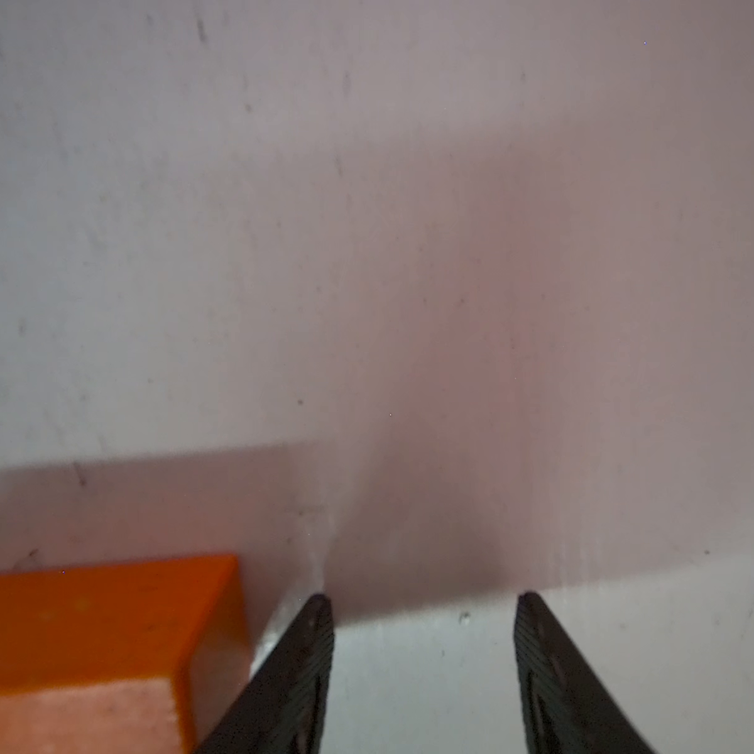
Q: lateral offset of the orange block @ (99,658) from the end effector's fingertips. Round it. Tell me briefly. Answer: Around 2 inches left.
